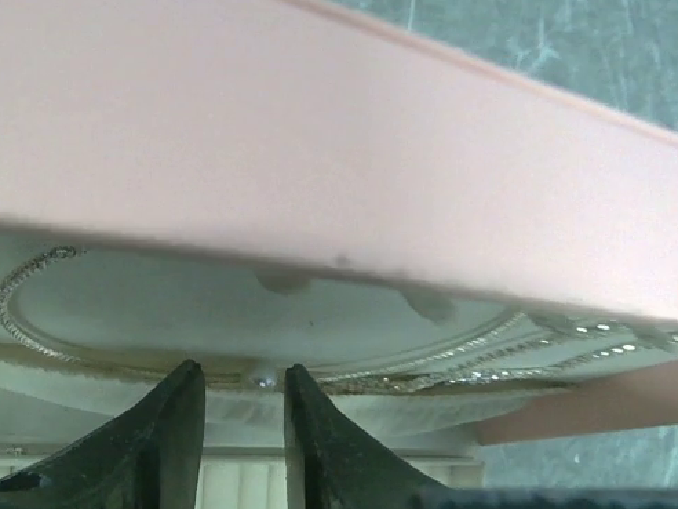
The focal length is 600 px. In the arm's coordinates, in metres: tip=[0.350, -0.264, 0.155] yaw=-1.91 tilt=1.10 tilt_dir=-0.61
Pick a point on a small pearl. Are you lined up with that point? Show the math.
Small pearl: at (269, 378)
Spot straight below the gripper: (242, 374)
Offset right in the picture: about 0.020 m
Offset up in the picture: about 0.001 m
Picture right, in the arm's axes = (cos(yaw), sin(yaw)) = (cos(-1.91), sin(-1.91)) = (-0.333, -0.943)
Picture up, in the arm's axes = (-sin(yaw), cos(yaw)) = (0.943, -0.333)
Move = offset right * picture right + offset up * picture up = 0.020 * (-0.333, -0.943) + 0.001 * (0.943, -0.333) = (-0.006, -0.019) m
New position = tip + move = (0.350, -0.264) + (-0.006, -0.019) = (0.344, -0.283) m
Distance to move = sqrt((-0.006)^2 + (-0.019)^2) = 0.01992 m
Lined up (within 0.02 m)? 0.01992 < 0.02, so yes
